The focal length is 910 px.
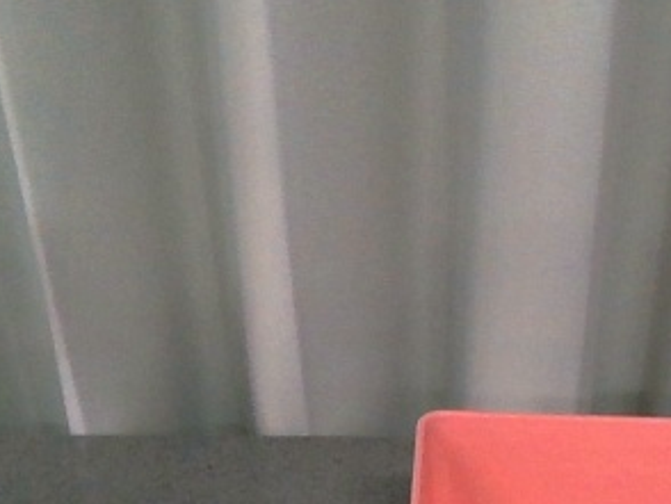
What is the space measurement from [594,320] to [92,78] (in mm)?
358

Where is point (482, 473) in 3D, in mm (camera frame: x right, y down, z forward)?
(82, 123, 492)

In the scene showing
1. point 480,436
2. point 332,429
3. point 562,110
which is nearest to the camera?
point 480,436

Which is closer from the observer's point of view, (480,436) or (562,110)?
(480,436)

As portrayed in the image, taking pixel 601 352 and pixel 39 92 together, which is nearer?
pixel 39 92

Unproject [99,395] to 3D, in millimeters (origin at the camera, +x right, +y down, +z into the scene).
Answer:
(-171, 105, 665)

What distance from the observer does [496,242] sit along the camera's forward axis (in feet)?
1.951

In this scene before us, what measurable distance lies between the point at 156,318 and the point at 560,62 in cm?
32.5

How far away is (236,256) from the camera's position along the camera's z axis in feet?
2.043

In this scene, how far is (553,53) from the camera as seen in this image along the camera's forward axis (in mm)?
538

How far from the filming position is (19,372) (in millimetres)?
692

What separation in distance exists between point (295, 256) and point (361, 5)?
0.529 ft

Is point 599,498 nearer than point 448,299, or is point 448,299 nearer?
point 599,498

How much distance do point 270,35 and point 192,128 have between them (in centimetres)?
9.5

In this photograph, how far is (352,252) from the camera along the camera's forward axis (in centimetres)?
61.4

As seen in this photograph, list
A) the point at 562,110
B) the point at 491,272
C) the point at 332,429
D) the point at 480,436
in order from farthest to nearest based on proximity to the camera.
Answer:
the point at 332,429 > the point at 491,272 > the point at 562,110 > the point at 480,436

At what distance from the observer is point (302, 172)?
1.921ft

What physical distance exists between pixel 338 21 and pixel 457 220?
146mm

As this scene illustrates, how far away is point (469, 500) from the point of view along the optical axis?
0.499 m

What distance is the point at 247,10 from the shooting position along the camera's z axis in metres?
0.548

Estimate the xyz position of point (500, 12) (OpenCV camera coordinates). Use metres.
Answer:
(0.096, -0.136, 0.538)

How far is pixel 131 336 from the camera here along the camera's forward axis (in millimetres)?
656

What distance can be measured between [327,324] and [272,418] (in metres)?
0.087
